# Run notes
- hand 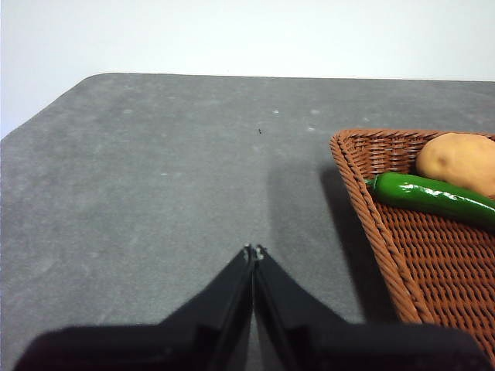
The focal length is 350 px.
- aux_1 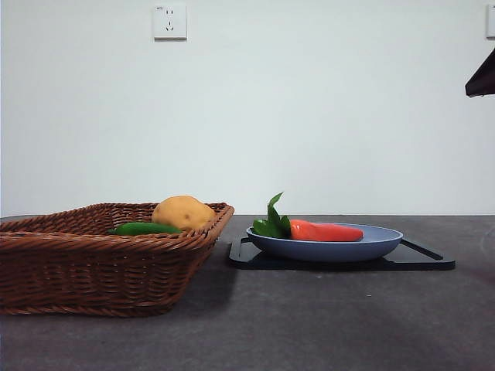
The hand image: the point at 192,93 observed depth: 64.5 centimetres
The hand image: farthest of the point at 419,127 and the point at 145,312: The point at 419,127
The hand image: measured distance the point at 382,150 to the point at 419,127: 21.4 centimetres
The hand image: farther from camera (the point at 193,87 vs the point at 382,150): The point at 193,87
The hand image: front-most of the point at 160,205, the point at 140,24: The point at 160,205
